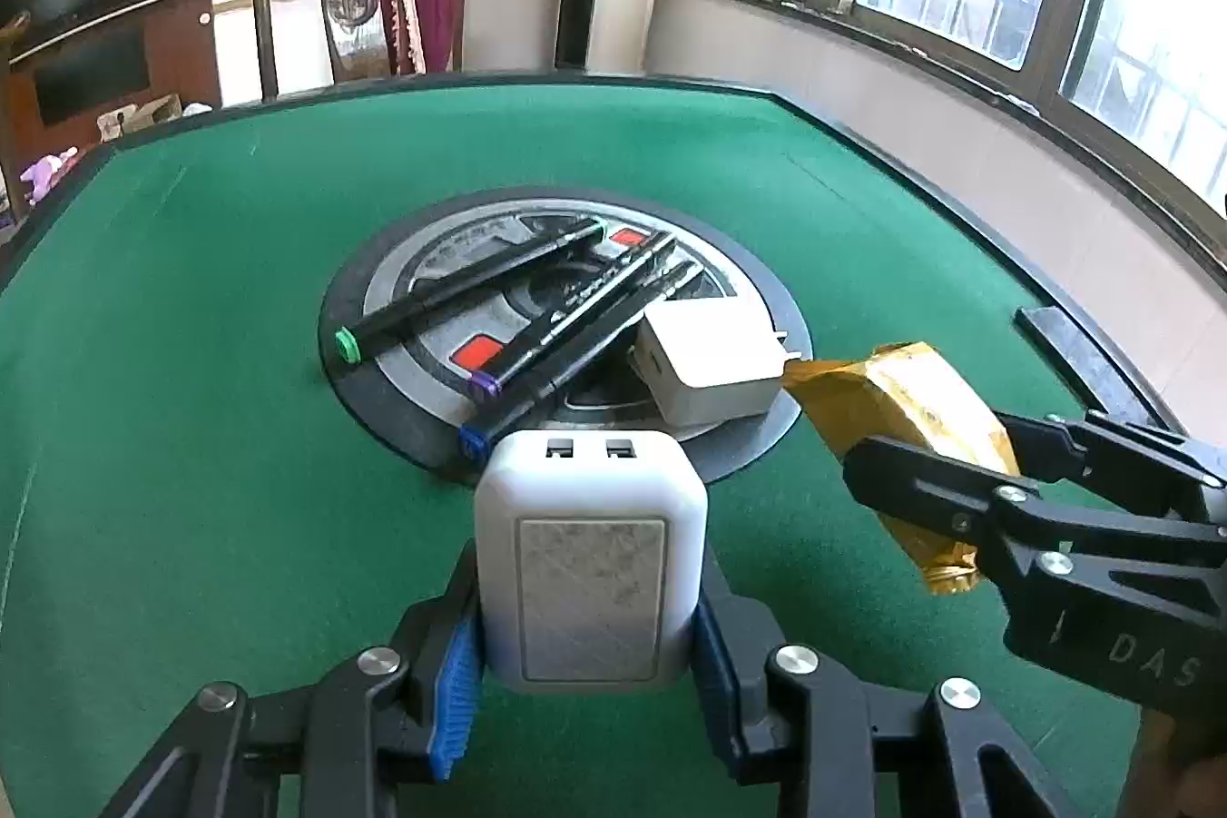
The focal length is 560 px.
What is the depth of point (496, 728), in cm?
12.7
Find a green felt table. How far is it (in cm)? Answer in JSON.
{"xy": [181, 388], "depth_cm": 19.1}
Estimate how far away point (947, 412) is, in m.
0.130
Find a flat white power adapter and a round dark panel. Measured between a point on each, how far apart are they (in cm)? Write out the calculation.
Flat white power adapter: at (711, 363), depth ≈ 19.5 cm
Round dark panel: at (399, 415), depth ≈ 19.4 cm
Offset across the image ≈ 11.3 cm
Depth offset = 19.5 − 19.4 = 0.1 cm
Distance = √(offset across the image² + depth offset²) = √(11.3² + 0.1²) = 11.3 cm
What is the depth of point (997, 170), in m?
0.898
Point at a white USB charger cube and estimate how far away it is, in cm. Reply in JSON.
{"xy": [586, 557], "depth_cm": 8.3}
